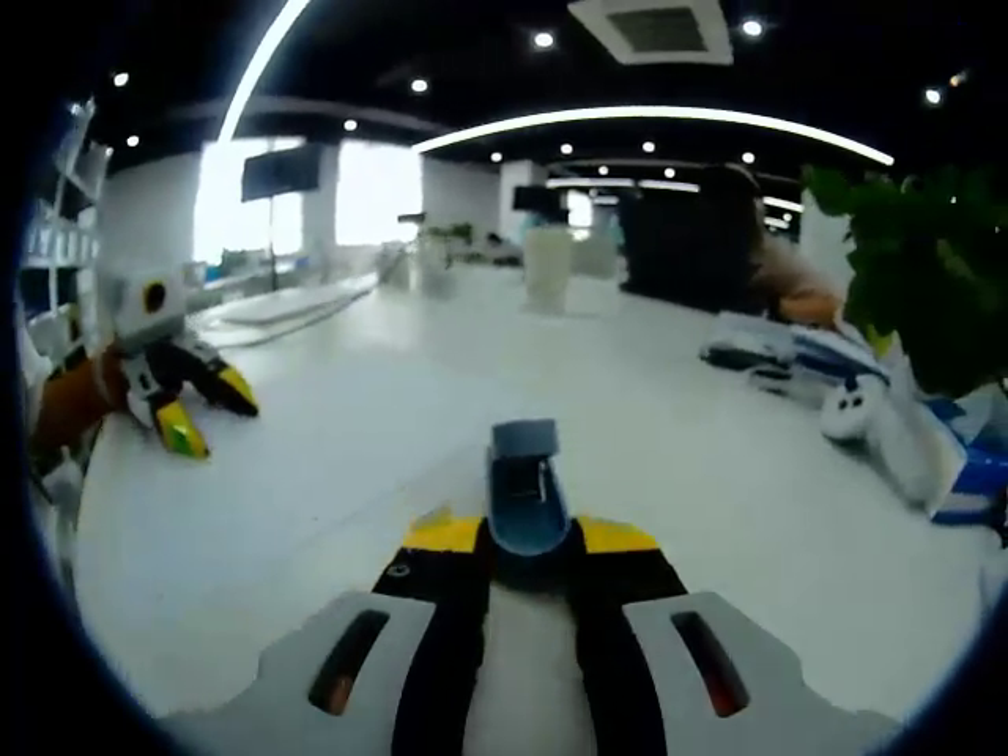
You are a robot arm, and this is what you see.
The small blue hole punch at (525, 481) has a width of 25mm.
The camera sees the white table at (347, 473) at a depth of 150mm.
In this image, the depth of the small blue hole punch at (525, 481) is roughly 120mm.
